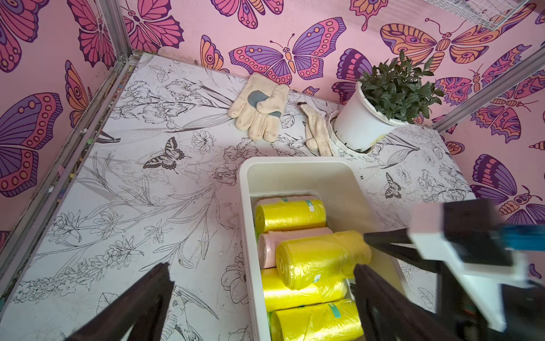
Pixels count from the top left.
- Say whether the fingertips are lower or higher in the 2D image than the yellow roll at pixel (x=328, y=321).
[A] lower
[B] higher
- B
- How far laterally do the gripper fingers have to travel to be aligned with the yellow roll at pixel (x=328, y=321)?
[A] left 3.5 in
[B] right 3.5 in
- B
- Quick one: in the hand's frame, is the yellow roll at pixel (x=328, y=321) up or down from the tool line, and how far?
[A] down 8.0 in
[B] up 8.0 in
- A
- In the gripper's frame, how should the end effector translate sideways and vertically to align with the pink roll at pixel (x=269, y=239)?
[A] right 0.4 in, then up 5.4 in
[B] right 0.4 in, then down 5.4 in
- B
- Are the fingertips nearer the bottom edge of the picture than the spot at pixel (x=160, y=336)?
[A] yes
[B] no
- B
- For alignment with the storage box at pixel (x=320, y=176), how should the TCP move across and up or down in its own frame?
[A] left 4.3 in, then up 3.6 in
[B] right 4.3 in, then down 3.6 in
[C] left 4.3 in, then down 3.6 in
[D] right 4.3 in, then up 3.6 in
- B
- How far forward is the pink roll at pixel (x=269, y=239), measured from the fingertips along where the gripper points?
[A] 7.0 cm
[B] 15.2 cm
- B
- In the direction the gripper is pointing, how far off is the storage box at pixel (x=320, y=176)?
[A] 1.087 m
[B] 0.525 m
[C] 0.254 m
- C
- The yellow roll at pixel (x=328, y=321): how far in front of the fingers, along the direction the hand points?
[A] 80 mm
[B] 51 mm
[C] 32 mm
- A
